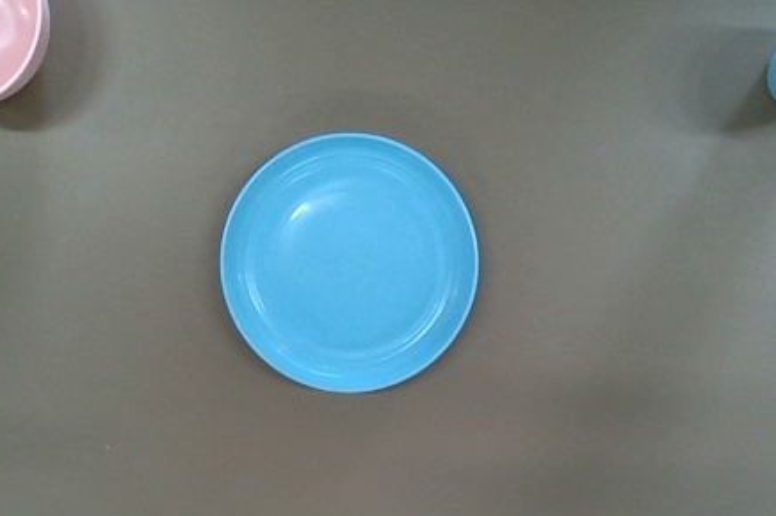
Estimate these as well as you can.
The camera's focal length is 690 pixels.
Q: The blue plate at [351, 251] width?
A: about 0.199 metres
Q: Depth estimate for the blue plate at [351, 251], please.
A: about 0.547 metres
